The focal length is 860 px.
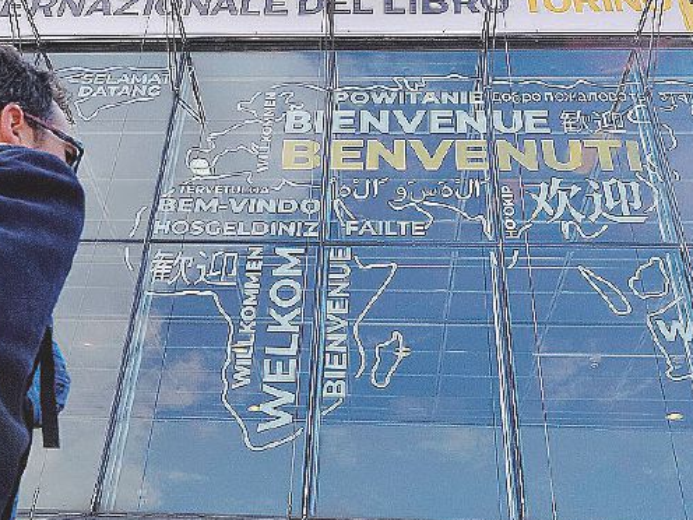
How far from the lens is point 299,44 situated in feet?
33.7

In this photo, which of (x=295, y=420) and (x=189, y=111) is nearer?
(x=295, y=420)

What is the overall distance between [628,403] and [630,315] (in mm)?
922

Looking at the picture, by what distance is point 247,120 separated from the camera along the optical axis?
32.1ft

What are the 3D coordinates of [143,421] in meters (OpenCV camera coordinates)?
(-1.86, 1.48, 7.68)

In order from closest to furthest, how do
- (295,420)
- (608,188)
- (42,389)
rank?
(42,389)
(295,420)
(608,188)

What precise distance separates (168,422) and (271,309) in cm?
148

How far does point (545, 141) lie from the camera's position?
951 centimetres

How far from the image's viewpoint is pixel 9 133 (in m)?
1.30

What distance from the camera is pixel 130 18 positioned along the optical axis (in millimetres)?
10184

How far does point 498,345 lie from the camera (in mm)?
8256

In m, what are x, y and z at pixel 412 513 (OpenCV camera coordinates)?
(0.55, 2.14, 7.11)

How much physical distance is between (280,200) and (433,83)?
2362 millimetres

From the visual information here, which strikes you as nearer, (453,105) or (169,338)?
(169,338)

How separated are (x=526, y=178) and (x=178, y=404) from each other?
170 inches

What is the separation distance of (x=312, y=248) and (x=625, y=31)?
4.43m

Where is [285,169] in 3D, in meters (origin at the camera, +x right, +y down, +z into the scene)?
(-0.66, -0.94, 9.32)

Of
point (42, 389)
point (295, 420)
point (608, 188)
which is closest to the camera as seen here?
point (42, 389)

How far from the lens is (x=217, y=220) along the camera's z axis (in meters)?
8.93

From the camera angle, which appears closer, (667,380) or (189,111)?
(667,380)

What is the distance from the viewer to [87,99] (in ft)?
31.9

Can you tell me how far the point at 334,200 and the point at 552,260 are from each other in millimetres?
2294

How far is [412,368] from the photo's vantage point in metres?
8.11
